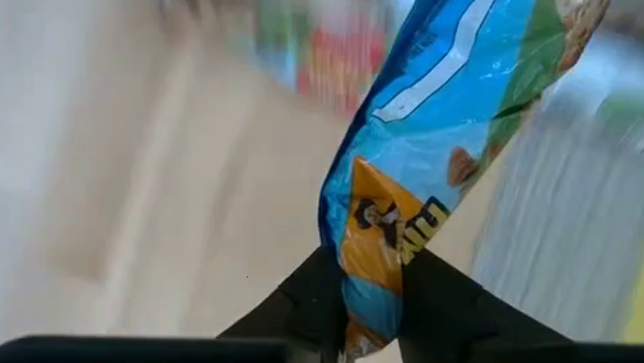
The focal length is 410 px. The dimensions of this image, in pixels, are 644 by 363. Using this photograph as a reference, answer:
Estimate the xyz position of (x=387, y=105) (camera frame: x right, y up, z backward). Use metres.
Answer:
(0.013, 0.015, -0.084)

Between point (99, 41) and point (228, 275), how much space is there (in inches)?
5.79

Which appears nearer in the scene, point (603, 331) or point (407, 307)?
point (407, 307)

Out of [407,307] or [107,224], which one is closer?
[407,307]

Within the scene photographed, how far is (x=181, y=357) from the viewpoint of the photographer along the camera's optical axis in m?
0.034

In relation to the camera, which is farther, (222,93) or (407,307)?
(222,93)

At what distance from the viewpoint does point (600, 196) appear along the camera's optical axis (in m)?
0.211

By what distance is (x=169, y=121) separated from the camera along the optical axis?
0.720 ft

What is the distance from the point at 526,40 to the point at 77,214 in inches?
8.81

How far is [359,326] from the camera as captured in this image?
0.080 metres

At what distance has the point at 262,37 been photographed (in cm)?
22.1

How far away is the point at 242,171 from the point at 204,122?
3.3 cm

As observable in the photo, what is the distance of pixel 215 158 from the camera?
217mm

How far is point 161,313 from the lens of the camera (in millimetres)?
212

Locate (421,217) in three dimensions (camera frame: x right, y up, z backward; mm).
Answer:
(19, -7, -81)

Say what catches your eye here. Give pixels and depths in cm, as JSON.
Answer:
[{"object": "blue-wrapped bar", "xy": [449, 143], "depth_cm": 8.1}]

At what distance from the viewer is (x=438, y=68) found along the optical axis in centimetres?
8.2
